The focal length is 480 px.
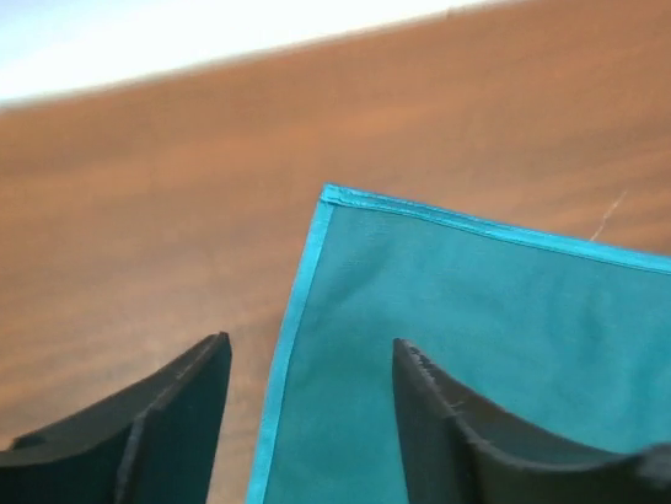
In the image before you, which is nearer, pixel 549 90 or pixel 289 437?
pixel 289 437

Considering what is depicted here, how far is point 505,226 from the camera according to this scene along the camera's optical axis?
22.9 cm

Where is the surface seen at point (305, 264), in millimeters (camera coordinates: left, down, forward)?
(14, 6, 230)

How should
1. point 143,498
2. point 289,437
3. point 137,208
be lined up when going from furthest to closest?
1. point 137,208
2. point 289,437
3. point 143,498

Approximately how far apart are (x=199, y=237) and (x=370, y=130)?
0.099 metres

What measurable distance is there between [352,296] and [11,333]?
16.6cm

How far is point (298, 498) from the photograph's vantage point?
0.696 ft

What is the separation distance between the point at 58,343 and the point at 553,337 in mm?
235

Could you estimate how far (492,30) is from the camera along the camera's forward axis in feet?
0.809

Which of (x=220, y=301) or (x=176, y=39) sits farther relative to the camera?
(x=176, y=39)

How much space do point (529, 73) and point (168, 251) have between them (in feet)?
0.655

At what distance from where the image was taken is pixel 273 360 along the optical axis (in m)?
0.223

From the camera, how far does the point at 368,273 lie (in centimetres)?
22.8

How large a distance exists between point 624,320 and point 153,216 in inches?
9.07

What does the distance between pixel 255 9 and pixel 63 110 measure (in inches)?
4.40

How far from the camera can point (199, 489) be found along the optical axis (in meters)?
0.114

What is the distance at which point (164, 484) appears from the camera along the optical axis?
3.50 inches

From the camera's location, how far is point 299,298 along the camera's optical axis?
0.227 meters

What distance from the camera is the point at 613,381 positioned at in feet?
0.707

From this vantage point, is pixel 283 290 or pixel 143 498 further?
pixel 283 290

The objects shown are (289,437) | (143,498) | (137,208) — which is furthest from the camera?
(137,208)

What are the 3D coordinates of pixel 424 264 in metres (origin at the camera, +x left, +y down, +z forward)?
(-0.042, 0.006, 0.228)

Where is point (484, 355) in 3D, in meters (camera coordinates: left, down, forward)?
(-0.069, 0.048, 0.220)
